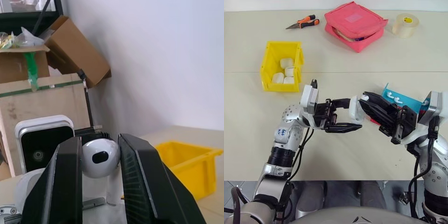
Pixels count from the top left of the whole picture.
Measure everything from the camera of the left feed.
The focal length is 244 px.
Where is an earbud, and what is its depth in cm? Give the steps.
Position in the image: (99, 159)
Opposite edges: (100, 138), (100, 177)
Apparent size = 177 - 138 = 39 px
Physical size: about 1.5 cm
Distance from the camera = focal length * physical size / apparent size = 244 * 1.5 / 39 = 9.4 cm
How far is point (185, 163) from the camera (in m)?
0.409
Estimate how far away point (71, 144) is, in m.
0.088
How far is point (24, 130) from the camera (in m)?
0.197
